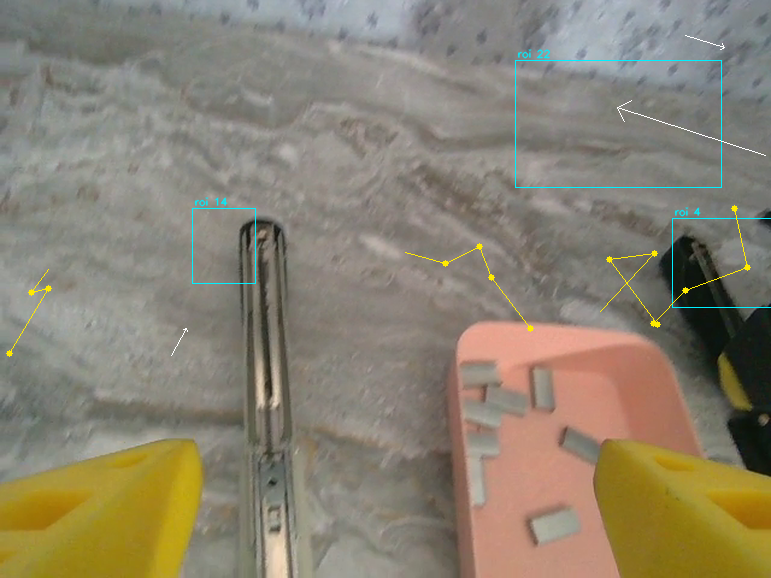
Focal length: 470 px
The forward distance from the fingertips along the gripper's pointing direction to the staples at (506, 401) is 16 cm.
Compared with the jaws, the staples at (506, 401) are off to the right.
